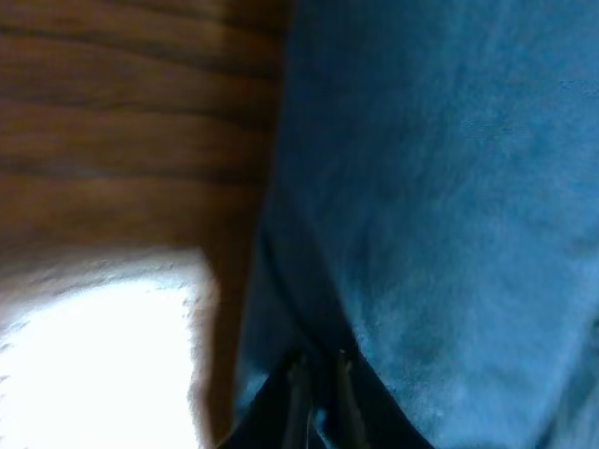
From the lens, the spot at (447, 352) is about 0.172 meters away.
From the viewpoint of this photo, the spot at (310, 226) is 0.122 meters away.
The spot at (39, 48) appears at a camera distance of 0.081 meters.
The Euclidean distance from the spot at (291, 75) to the spot at (41, 203) measures 0.066 meters.
